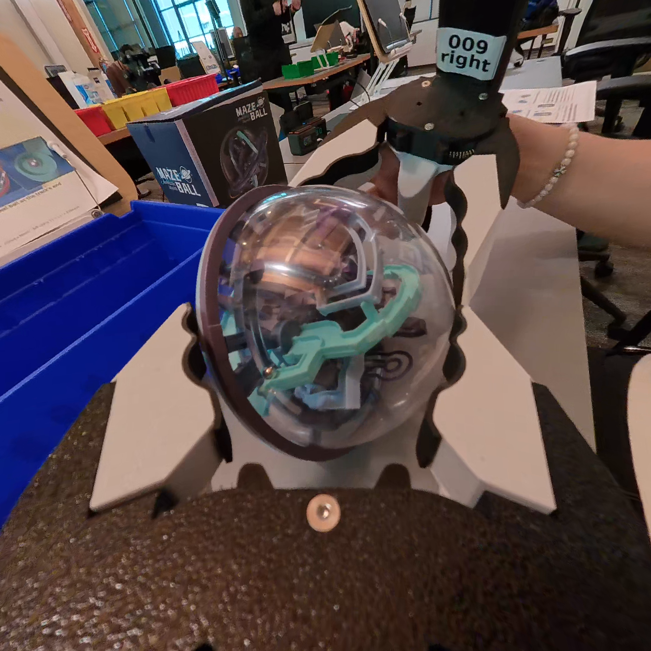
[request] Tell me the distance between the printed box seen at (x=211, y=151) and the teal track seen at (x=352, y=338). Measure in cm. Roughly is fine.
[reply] 44 cm
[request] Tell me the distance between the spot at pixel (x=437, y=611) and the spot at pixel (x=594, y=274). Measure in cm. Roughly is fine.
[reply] 174 cm
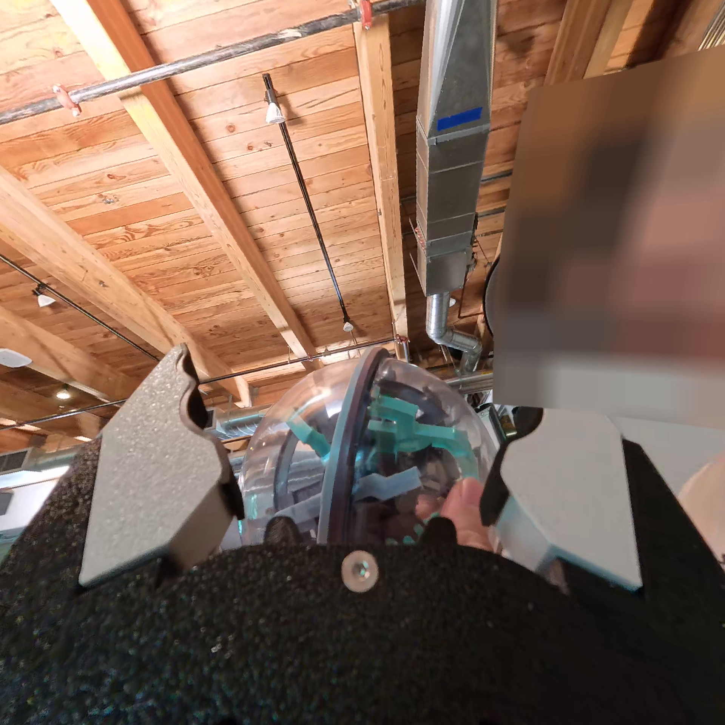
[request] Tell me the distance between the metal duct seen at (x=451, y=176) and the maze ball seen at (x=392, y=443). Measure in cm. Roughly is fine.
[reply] 193 cm
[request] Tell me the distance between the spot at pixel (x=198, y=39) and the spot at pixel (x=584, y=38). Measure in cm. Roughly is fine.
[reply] 213 cm
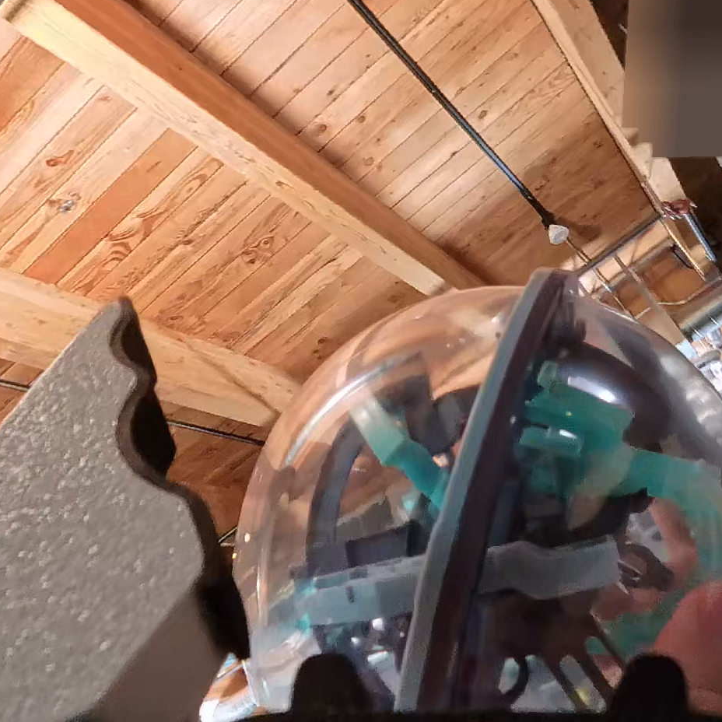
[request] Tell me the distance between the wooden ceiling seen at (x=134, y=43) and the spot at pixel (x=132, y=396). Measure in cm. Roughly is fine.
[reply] 233 cm
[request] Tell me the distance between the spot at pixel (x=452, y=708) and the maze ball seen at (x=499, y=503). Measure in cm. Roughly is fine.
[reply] 3 cm
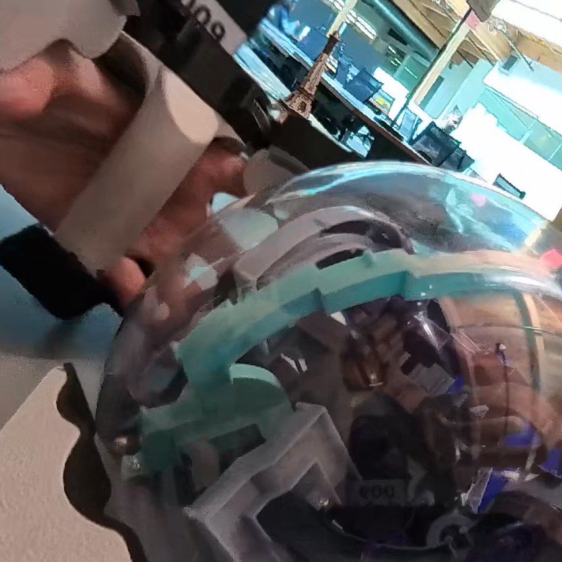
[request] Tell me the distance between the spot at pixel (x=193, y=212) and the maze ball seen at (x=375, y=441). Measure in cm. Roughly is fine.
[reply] 16 cm
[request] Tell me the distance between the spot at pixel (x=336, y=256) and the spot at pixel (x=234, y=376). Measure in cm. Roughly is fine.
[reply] 3 cm
